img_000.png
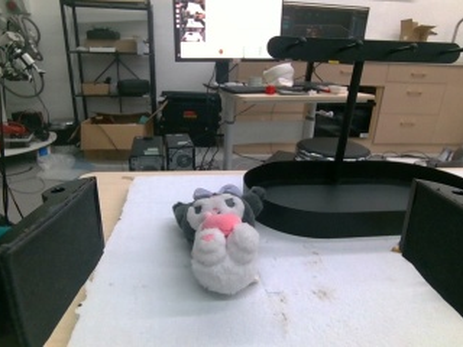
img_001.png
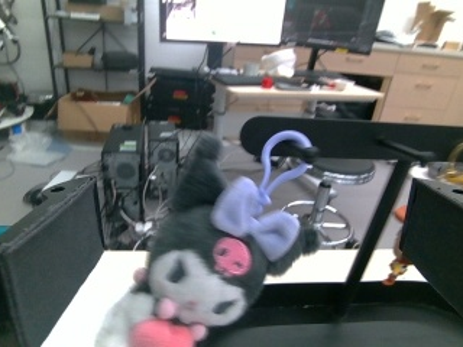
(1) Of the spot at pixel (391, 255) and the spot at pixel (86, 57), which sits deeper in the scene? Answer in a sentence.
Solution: Seen from the camera, of the spot at pixel (391, 255) and the spot at pixel (86, 57) the further one is the spot at pixel (86, 57).
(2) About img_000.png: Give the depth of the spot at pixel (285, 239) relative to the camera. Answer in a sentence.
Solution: The estimated depth of the spot at pixel (285, 239) from the camera is 1 ft.
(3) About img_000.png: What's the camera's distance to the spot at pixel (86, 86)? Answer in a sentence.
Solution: The distance between the camera and the spot at pixel (86, 86) comes out to 9 ft.
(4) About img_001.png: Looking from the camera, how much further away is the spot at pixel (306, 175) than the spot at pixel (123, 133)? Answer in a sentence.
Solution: The front-to-back separation from the spot at pixel (123, 133) back to the spot at pixel (306, 175) is 2 ft.
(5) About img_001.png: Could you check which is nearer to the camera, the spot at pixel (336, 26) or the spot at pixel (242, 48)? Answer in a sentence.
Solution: Checking the spot at pixel (336, 26) against the spot at pixel (242, 48), the one with less depth is the spot at pixel (336, 26).
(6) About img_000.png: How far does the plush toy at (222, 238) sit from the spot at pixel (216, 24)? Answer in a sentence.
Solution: From the spot at pixel (216, 24) to the plush toy at (222, 238) it is 5 ft.
